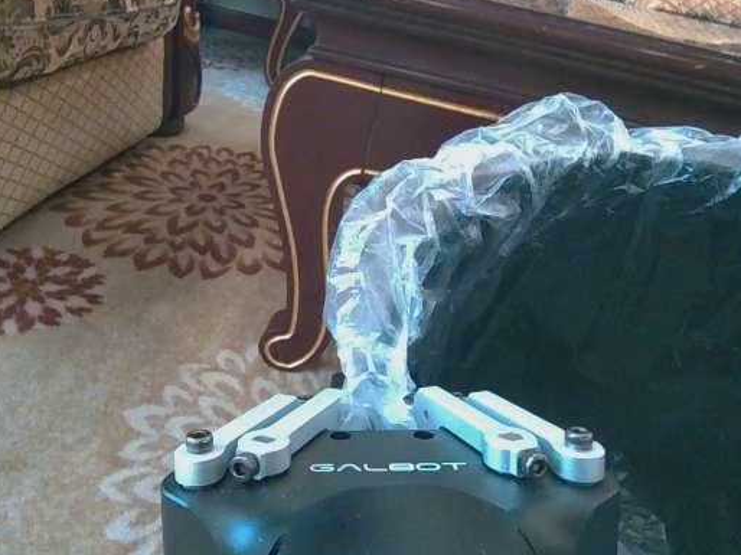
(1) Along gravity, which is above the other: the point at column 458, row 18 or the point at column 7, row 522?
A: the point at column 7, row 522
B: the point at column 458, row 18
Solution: B
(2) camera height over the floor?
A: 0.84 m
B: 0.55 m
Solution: B
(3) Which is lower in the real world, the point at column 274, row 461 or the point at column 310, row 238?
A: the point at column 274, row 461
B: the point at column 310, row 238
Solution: B
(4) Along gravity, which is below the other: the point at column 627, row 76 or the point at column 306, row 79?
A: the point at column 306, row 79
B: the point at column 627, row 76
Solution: A
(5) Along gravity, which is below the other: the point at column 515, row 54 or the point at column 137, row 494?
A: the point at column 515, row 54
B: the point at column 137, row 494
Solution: B
